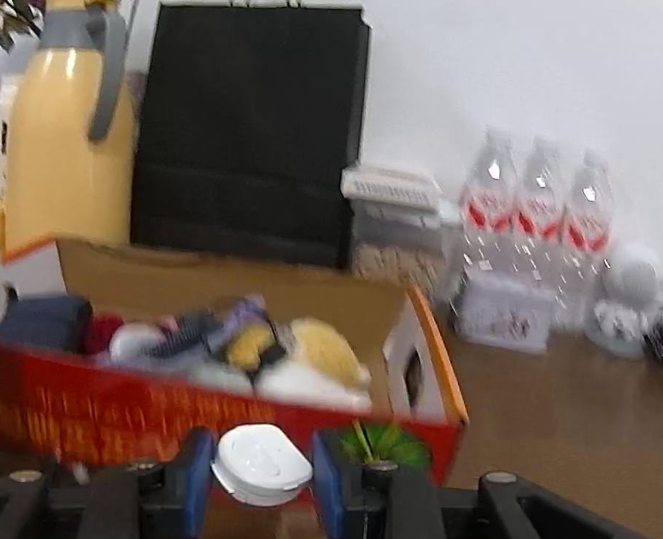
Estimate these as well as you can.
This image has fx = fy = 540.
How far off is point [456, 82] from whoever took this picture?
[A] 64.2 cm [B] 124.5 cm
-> A
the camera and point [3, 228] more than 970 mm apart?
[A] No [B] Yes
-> A
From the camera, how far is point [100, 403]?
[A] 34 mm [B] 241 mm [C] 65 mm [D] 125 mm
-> B
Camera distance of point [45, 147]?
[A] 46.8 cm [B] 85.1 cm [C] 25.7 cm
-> A
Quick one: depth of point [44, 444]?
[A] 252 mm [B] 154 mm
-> A
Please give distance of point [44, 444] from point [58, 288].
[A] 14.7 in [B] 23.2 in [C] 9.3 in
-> C
